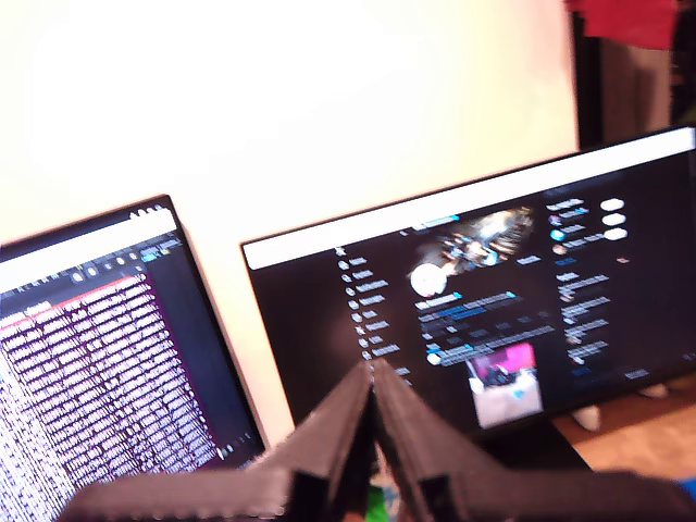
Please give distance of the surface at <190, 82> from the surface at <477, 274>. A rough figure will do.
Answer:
~0.38 m
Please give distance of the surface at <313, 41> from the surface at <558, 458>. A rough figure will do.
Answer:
~0.64 m
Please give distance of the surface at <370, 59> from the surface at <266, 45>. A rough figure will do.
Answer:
~0.11 m
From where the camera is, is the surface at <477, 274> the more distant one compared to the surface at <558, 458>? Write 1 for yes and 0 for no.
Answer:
0
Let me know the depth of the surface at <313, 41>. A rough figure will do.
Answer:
~0.54 m
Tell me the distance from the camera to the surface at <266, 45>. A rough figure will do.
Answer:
~0.53 m
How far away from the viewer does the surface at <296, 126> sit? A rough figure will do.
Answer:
~0.56 m
